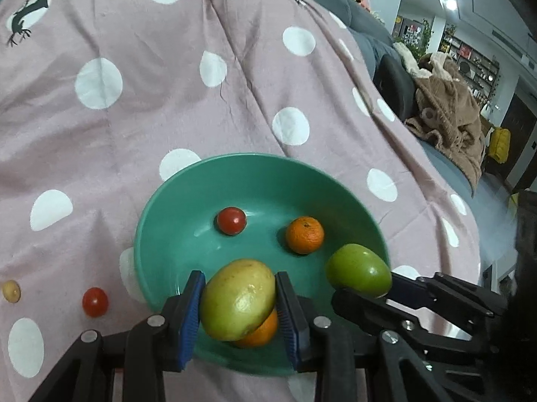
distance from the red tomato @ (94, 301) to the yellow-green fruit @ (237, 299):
0.158 m
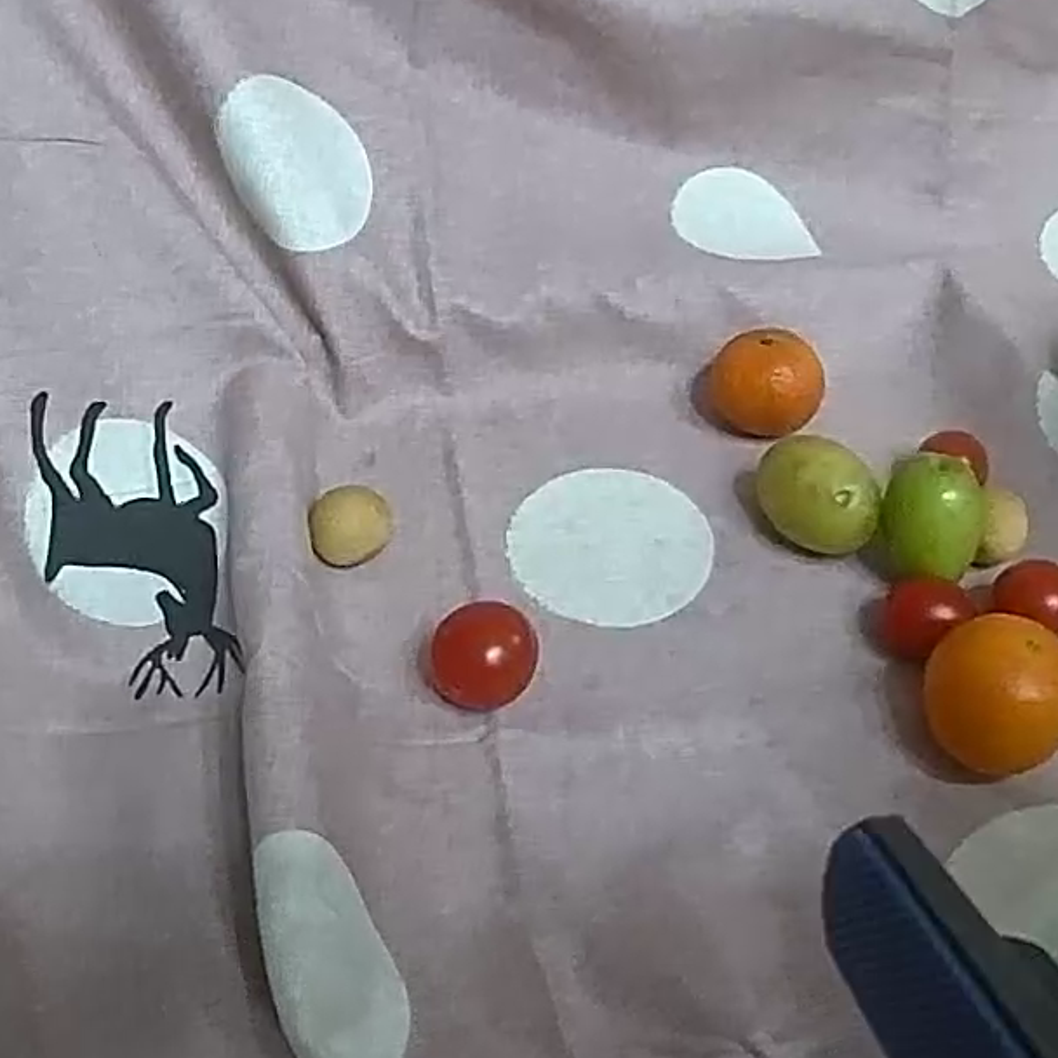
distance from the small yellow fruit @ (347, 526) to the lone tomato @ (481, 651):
0.069 m
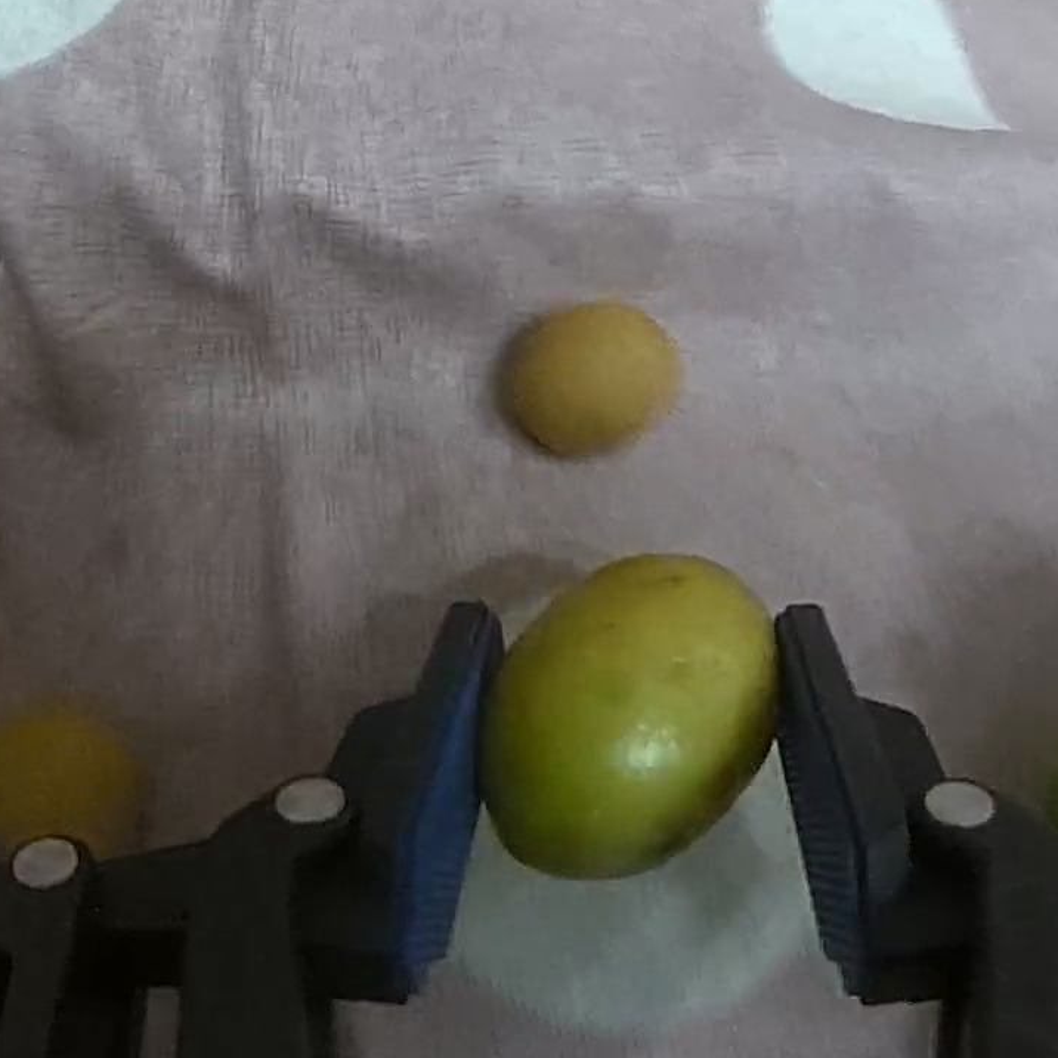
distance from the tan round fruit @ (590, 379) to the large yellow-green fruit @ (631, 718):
0.062 m
